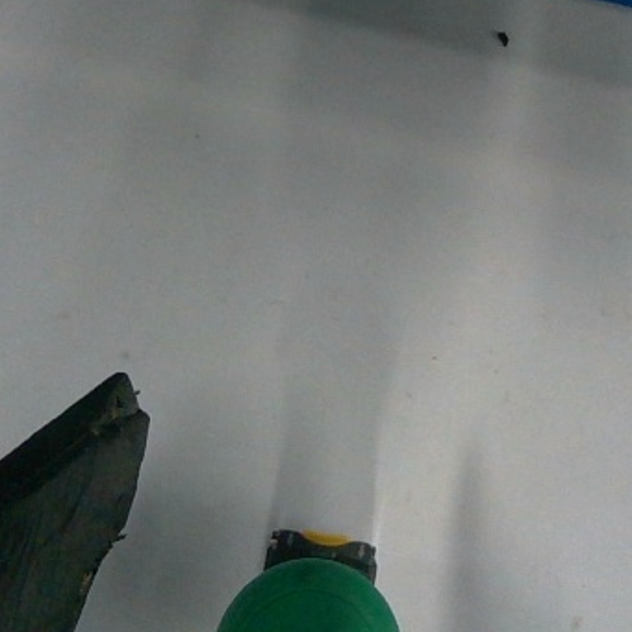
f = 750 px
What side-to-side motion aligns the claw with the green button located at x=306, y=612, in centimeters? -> 2.5 cm to the left, roughly.
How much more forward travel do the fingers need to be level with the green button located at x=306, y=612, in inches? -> About 0.4 in.
